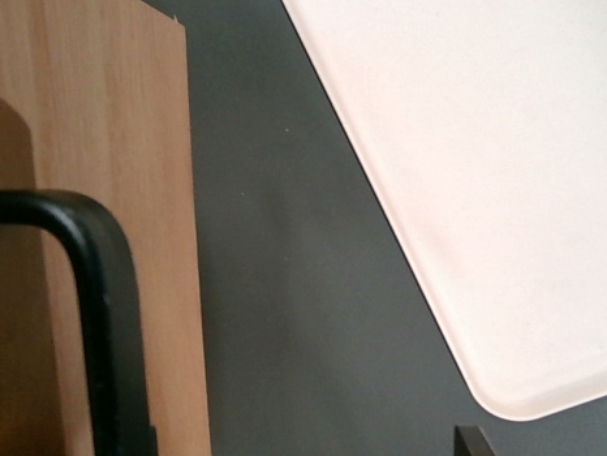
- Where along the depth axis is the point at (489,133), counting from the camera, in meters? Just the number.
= 0.33
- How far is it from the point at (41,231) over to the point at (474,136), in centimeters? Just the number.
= 28
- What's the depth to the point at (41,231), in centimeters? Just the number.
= 14
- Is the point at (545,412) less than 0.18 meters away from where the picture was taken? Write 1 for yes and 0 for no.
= 0
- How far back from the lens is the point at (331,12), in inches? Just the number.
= 14
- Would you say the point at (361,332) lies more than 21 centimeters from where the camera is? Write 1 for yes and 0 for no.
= 1
